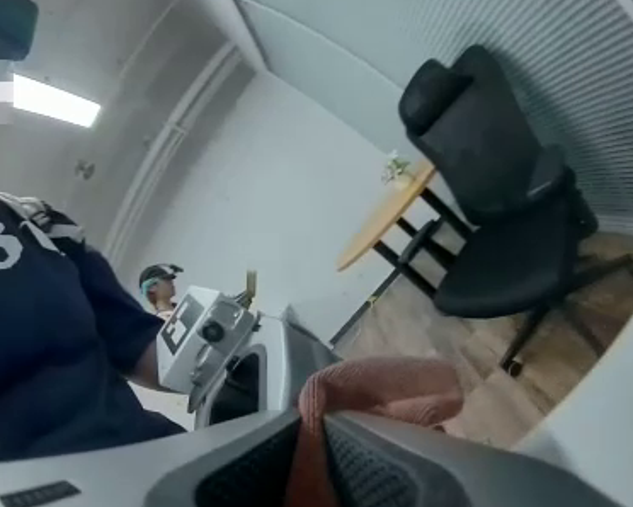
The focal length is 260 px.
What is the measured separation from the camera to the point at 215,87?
92.14 inches

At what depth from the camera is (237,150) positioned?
2.675m

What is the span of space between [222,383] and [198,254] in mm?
3057

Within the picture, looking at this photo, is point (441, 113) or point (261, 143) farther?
point (261, 143)

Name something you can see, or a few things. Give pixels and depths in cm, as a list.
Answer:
- cloth [376,388]: 11.6 cm

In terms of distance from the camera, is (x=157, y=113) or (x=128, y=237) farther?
(x=128, y=237)

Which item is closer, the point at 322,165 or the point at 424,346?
the point at 424,346

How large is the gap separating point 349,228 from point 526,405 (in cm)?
211.8

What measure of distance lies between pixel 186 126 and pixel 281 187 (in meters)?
1.182

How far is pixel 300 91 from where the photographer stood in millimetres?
2374

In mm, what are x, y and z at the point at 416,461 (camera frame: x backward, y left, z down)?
(-57, -29, 59)

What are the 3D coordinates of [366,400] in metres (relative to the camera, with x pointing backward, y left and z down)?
(-0.112, -0.025, 0.071)

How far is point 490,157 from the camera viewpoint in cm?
83.0

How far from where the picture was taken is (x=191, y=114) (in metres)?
2.352

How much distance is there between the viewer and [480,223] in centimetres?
104.3

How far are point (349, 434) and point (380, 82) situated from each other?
171.3 cm

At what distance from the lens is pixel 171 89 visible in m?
2.293

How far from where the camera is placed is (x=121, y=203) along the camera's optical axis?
8.153 feet
